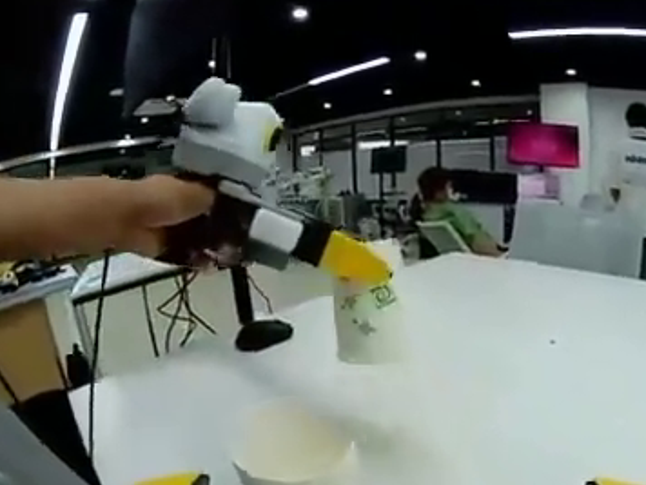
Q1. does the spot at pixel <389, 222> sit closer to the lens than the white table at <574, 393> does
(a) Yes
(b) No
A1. b

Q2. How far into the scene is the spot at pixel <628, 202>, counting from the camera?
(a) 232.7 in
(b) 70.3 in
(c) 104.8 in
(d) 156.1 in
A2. b

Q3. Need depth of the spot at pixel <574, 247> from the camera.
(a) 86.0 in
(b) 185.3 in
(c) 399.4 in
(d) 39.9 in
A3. d

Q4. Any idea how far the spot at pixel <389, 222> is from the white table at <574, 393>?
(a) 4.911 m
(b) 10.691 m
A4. a

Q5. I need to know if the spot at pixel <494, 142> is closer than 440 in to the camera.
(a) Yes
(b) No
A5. a

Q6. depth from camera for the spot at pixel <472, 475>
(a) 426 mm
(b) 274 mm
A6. b

